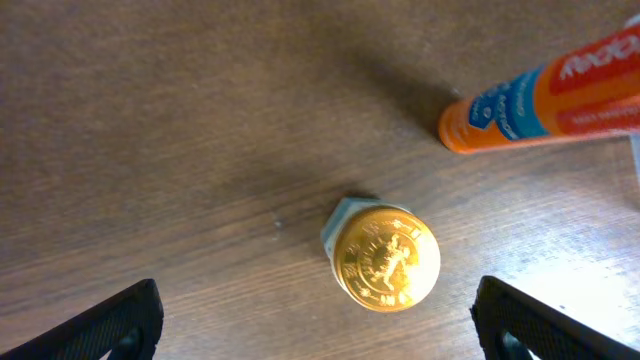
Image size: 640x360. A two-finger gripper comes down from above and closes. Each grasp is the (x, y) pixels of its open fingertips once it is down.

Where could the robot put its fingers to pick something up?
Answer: [[324, 292], [417, 195]]

